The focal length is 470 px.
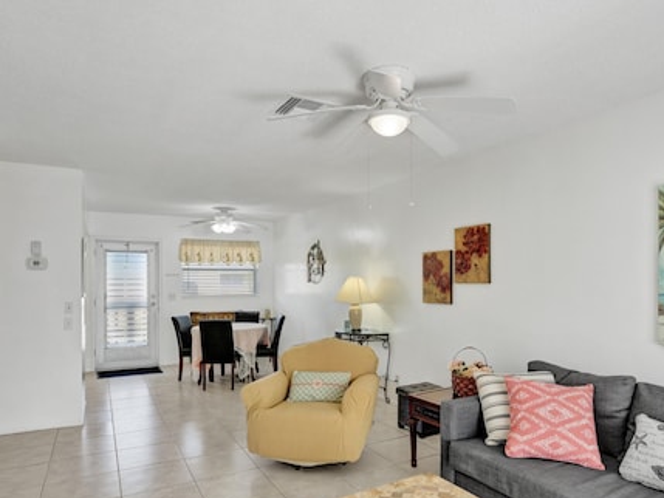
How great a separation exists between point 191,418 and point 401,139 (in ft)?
10.9

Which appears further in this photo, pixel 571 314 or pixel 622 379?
pixel 571 314

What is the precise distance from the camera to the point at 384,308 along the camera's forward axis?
18.0ft

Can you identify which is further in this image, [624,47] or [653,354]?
[653,354]

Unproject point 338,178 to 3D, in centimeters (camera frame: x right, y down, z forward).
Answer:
(7, -74, 515)

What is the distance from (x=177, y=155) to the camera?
13.7ft

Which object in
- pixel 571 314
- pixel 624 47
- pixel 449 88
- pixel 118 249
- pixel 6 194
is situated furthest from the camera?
pixel 118 249

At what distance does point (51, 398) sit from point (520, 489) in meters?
4.11

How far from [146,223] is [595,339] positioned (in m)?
6.63

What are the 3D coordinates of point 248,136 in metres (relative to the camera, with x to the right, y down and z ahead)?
(-0.62, -0.83, 3.65)

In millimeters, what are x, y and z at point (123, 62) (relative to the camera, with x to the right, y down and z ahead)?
(-1039, -924, 2471)

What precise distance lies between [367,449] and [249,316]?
14.6 ft

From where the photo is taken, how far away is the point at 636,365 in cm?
282

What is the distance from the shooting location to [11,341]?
4.26m

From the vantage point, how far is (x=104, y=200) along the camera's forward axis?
630 cm

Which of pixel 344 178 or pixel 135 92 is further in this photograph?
pixel 344 178

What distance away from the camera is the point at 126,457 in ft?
12.0

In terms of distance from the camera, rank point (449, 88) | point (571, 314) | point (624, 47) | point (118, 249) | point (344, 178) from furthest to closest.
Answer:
point (118, 249) > point (344, 178) > point (571, 314) > point (449, 88) > point (624, 47)

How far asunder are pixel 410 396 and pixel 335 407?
0.58 metres

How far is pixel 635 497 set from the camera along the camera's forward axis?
77.1 inches

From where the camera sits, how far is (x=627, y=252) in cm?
290

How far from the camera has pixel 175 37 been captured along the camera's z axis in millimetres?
2229

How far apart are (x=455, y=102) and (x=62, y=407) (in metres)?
4.33
